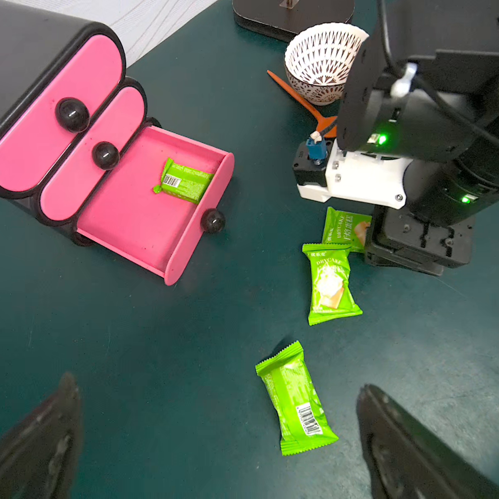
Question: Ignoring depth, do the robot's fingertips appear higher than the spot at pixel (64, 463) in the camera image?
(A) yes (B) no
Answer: A

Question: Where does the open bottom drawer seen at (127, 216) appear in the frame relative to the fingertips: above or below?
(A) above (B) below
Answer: A

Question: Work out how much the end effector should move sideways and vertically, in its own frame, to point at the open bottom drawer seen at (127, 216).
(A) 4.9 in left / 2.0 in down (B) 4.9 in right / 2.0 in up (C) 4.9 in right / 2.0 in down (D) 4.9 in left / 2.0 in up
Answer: A

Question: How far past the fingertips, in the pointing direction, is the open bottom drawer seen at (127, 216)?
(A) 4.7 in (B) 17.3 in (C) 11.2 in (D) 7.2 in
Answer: C

